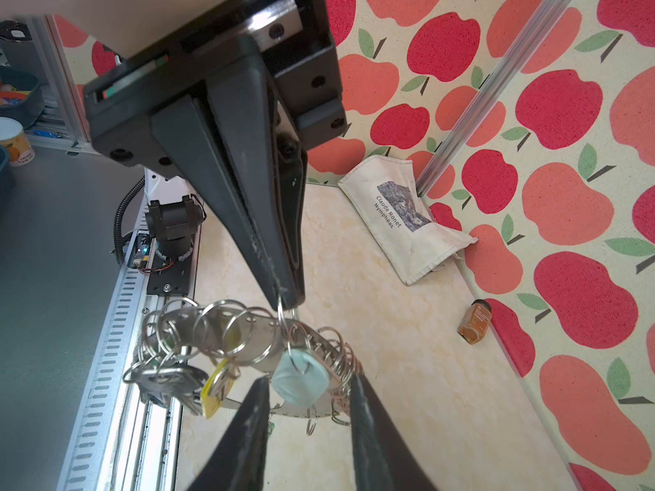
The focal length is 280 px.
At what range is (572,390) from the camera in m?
0.618

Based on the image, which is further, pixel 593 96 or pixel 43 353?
pixel 593 96

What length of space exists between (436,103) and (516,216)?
35.7cm

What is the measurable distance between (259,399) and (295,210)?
75 millimetres

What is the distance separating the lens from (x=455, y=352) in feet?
2.145

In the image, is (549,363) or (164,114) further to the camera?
(549,363)

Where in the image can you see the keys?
[172,382]

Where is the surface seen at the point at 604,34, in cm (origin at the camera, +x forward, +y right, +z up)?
(58.0, 55.7, 39.9)

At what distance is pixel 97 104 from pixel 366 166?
77.7 centimetres

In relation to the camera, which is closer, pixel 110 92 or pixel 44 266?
pixel 110 92

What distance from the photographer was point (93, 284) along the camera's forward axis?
1.518 feet

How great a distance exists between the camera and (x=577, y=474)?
0.604 m

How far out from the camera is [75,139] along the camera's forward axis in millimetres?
623

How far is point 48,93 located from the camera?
0.666m

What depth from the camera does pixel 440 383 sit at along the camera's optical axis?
59.5cm

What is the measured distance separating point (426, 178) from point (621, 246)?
523mm

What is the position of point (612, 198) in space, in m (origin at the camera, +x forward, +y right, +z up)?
(0.568, 0.546, 0.086)

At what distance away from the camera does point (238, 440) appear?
0.227 ft
